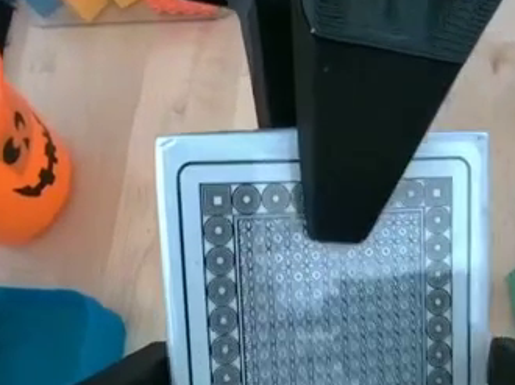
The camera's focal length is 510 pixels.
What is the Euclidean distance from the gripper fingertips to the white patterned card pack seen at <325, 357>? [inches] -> 0.3 inches.
